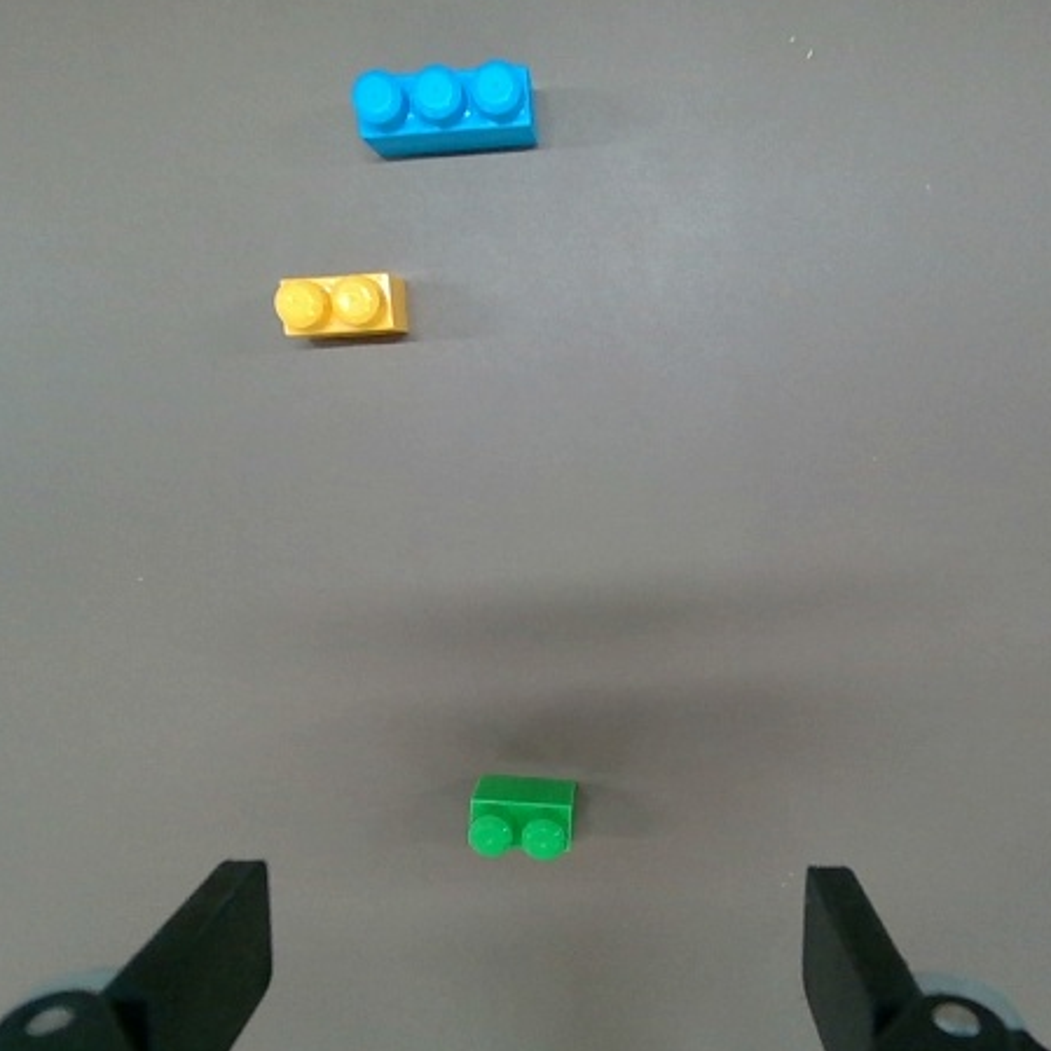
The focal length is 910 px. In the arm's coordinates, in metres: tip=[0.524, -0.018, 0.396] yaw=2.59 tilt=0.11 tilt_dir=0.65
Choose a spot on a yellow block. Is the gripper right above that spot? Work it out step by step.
Yellow block: pixel (342, 307)
Going straight down, the gripper lands at: (608, 518)
Gap right in the image ≈ -0.142 m
Gap up in the image ≈ 0.128 m
Image right, in the arm's axes = (cos(yaw), sin(yaw)) = (cos(2.59), sin(2.59)) = (-0.852, 0.524)
Image up, in the arm's axes = (-sin(yaw), cos(yaw)) = (-0.524, -0.852)
Move = gap right * image right + gap up * image up = -0.142 * (-0.852, 0.524) + 0.128 * (-0.524, -0.852) = (0.054, -0.183) m
Goal = tip + move = (0.524, -0.018) + (0.054, -0.183) = (0.578, -0.201) m
Length of the move = sqrt(0.054^2 + (-0.183)^2) = 0.191 m
Lined up (within 0.02 m)? 0.191 >= 0.02, so no
